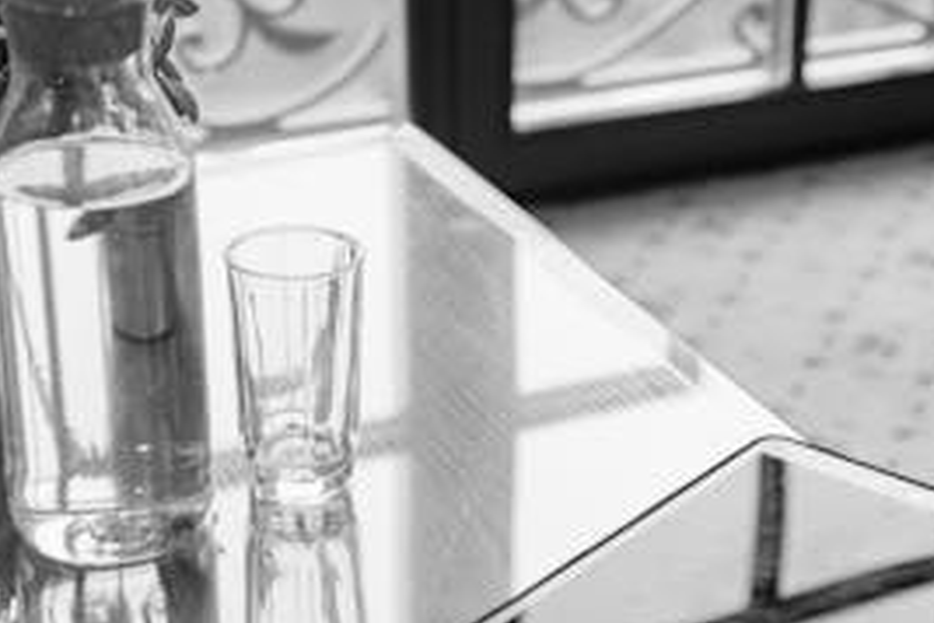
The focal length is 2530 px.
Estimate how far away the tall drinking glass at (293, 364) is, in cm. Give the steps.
Edge pixels: (293, 225), (293, 500)
Physical size ≈ 13.3 cm
Size in the image = 500 - 225 = 275 px
Distance = focal length · physical size / size in the image = 2530 · 13.3 / 275 = 122.4 cm
